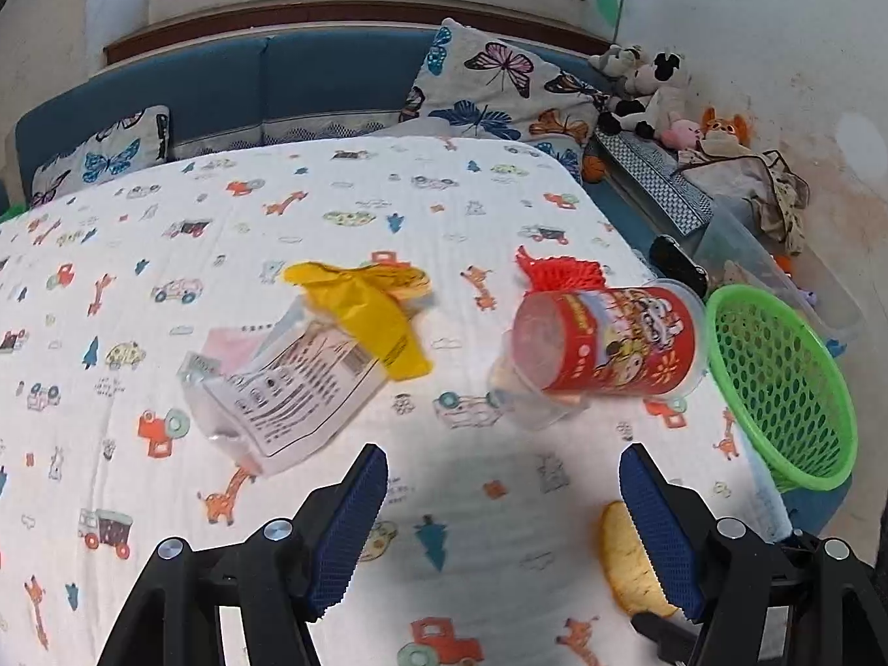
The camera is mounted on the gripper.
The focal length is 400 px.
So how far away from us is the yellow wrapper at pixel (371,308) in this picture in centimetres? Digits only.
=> 21.7
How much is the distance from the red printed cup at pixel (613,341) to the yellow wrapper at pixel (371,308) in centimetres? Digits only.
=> 13.5
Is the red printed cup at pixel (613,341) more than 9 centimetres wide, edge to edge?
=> no
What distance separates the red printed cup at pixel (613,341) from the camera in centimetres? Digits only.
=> 21.5
